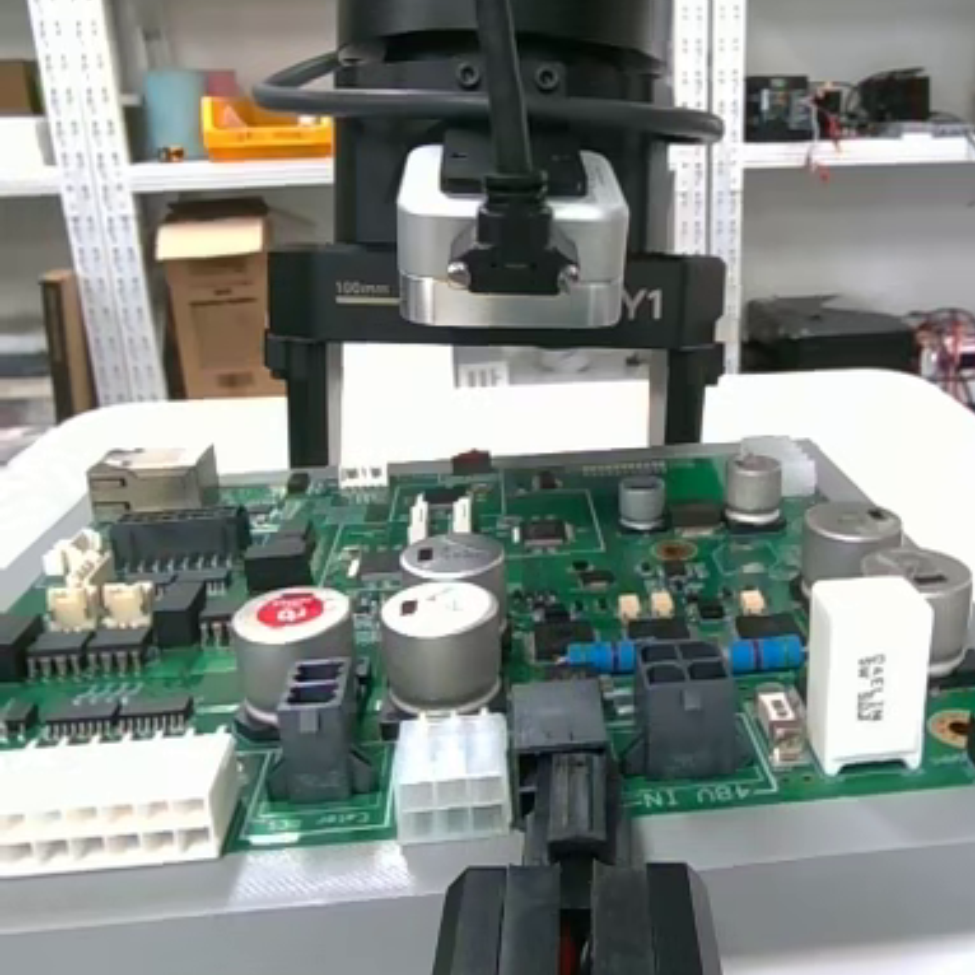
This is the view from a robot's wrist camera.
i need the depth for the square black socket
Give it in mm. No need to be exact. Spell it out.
one hundred forty-four millimetres
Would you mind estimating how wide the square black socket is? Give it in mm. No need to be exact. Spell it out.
fourteen millimetres
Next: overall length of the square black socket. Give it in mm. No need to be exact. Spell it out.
twenty millimetres
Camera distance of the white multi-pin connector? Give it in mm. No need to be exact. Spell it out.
one hundred thirty-four millimetres
